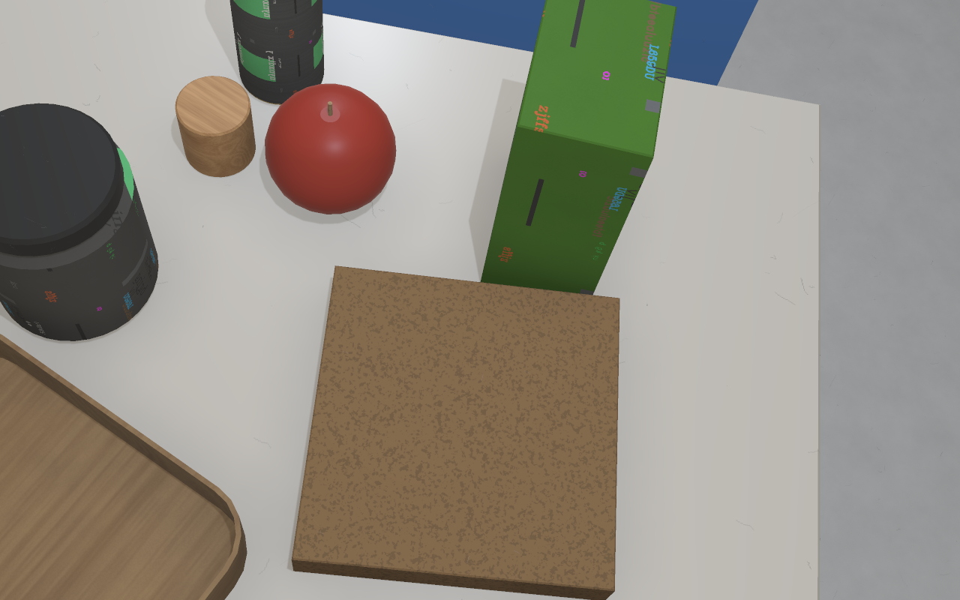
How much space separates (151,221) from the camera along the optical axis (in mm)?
659

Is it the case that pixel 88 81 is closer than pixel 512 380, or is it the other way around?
pixel 512 380

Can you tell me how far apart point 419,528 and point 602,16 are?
0.896ft

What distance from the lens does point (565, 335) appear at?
625mm

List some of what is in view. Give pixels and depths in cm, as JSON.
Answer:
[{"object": "box", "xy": [463, 437], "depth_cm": 59.2}]

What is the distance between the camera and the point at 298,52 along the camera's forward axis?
2.165 ft

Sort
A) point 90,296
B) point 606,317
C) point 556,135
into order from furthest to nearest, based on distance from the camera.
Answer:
point 606,317 → point 90,296 → point 556,135

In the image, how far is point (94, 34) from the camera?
713mm

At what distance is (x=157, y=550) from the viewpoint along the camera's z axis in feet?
1.88

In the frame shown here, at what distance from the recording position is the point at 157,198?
66.6 centimetres

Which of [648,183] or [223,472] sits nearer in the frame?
[223,472]

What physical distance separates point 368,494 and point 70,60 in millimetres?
346

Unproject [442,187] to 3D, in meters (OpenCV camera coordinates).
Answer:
(-0.023, -0.069, 0.691)

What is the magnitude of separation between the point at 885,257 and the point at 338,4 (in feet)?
3.03

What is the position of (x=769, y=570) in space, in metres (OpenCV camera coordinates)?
(0.157, 0.146, 0.606)

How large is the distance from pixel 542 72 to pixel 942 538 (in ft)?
3.78

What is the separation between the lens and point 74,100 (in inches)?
27.16

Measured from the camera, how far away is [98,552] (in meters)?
0.57
